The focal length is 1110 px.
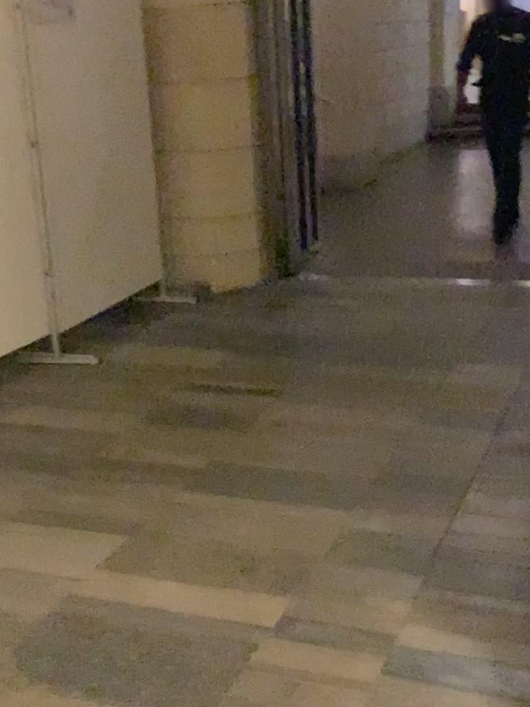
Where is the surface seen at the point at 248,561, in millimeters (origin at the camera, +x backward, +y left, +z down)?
(-3176, 48, 589)

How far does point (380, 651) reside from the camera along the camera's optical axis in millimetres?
2698

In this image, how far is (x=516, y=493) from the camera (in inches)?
139

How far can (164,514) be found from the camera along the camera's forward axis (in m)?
3.51

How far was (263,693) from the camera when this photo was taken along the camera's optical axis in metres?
2.55

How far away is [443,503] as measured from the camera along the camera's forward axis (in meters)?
3.48

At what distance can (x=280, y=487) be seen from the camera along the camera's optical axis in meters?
3.66

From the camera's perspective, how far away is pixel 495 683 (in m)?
2.55

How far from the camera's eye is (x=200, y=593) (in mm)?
3009

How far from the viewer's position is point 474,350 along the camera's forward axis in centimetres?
496
